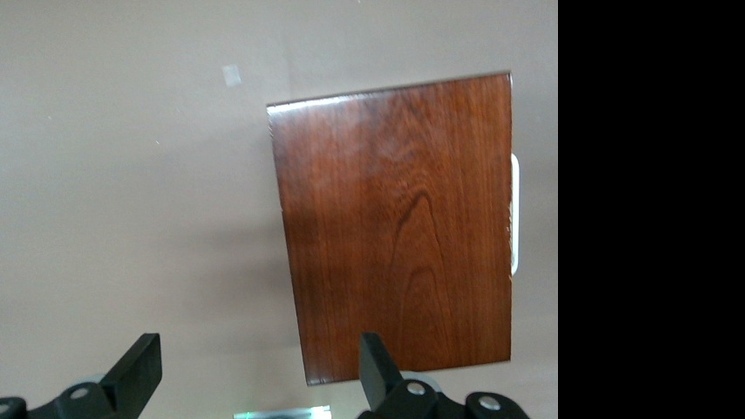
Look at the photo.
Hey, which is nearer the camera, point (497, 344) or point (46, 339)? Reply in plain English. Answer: Point (497, 344), I think.
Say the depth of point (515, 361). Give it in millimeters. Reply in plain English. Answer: Depth: 646 millimeters.
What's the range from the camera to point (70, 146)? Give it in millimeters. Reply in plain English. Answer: That's 567 millimeters.
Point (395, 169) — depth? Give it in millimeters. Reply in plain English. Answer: 366 millimeters, roughly.
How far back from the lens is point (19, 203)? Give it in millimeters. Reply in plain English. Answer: The depth is 589 millimeters.
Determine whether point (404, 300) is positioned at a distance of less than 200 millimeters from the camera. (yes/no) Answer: no
